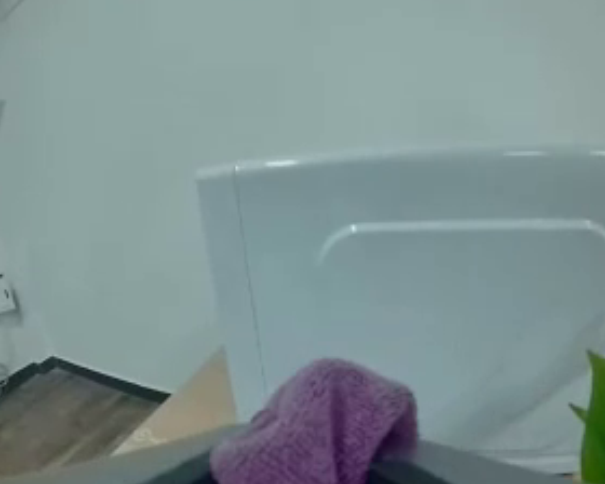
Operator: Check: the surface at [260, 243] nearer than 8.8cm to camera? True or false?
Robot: False
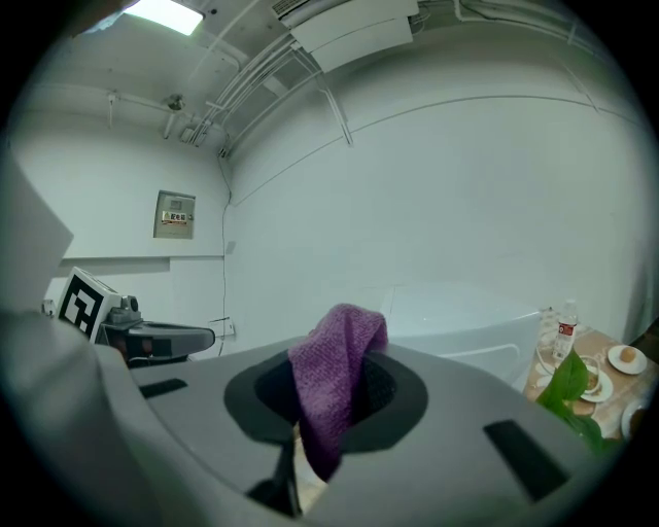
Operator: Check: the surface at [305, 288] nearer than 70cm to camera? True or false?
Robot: False
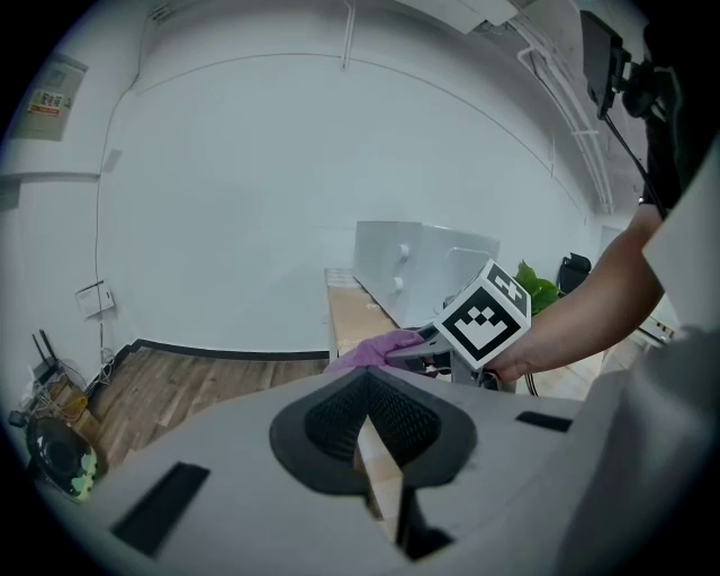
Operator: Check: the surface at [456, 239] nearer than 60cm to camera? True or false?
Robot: True
